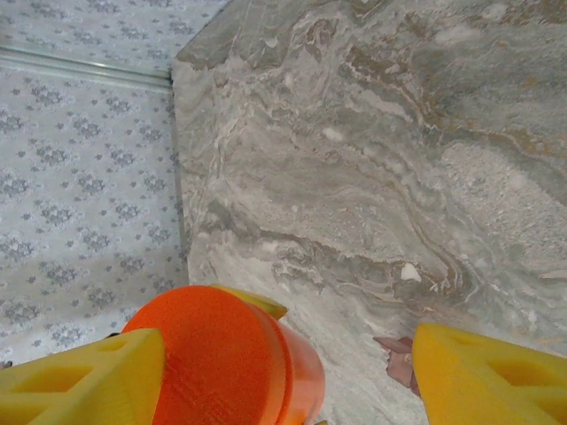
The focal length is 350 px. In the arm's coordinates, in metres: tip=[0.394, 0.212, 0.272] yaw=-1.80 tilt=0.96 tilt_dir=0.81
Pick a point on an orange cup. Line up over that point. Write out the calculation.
Orange cup: at (241, 369)
Where the gripper would land: (288, 343)
Gap right in the picture ≈ -0.004 m
Gap up in the picture ≈ -0.004 m
Picture right, in the arm's axes = (cos(yaw), sin(yaw)) = (cos(-1.80), sin(-1.80)) = (-0.227, -0.974)
Picture up, in the arm's axes = (-sin(yaw), cos(yaw)) = (0.974, -0.227)
Move = gap right × picture right + gap up × picture up = -0.004 × (-0.227, -0.974) + (-0.004) × (0.974, -0.227) = (-0.003, 0.005) m
New position = tip + move = (0.394, 0.212) + (-0.003, 0.005) = (0.391, 0.217) m
Distance to move = √((-0.003)² + 0.005²) = 0.006 m
Already lined up (within 0.02 m)? 0.006 < 0.02, so yes
